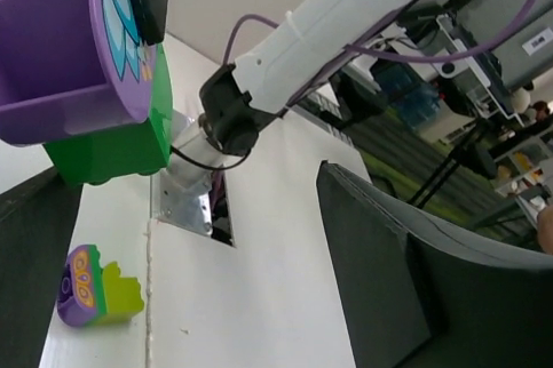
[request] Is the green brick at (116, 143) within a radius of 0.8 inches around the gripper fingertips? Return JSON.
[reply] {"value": false}
